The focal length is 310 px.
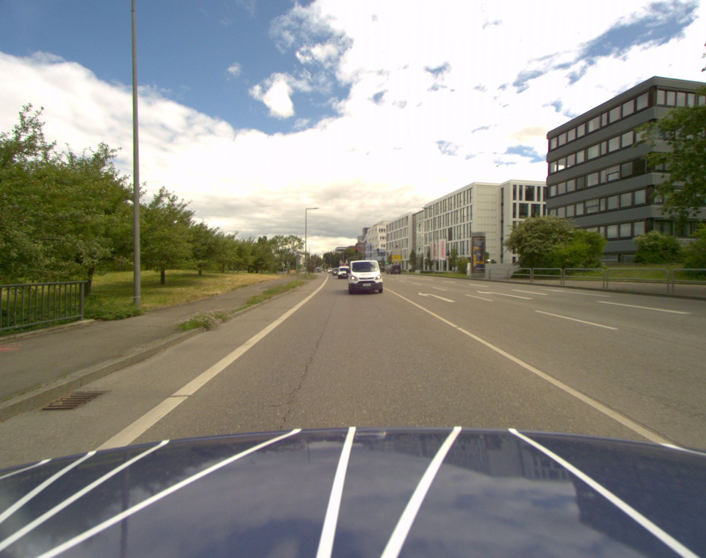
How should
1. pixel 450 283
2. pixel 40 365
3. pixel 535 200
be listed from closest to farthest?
pixel 40 365 → pixel 450 283 → pixel 535 200

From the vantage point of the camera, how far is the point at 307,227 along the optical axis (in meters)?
45.4

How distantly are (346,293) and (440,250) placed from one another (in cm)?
4292

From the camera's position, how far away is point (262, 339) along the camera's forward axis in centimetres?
755

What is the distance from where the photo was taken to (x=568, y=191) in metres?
41.5

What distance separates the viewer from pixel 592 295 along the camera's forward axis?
14686mm

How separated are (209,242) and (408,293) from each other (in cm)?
1437

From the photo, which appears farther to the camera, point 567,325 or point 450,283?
point 450,283

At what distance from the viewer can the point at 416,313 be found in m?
11.0

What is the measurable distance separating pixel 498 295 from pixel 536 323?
7623mm

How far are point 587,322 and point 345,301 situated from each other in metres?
9.74

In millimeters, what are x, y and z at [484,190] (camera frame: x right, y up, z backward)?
(26308, 17687, -62202)

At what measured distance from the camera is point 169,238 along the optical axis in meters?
14.8

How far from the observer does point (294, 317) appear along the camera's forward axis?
10637 millimetres

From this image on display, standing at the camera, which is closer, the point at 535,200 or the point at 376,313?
the point at 376,313

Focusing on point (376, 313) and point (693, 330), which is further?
point (376, 313)

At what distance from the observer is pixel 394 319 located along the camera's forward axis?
9.76 meters

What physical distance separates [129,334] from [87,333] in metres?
0.96

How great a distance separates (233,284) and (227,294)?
6957 mm

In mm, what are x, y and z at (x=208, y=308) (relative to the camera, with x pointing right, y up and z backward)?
(-5799, -1178, -12562)

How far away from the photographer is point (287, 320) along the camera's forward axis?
10197mm

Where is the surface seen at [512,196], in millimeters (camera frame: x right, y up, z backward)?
(30908, 16049, -60091)

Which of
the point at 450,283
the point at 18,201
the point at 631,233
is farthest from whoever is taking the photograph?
the point at 631,233
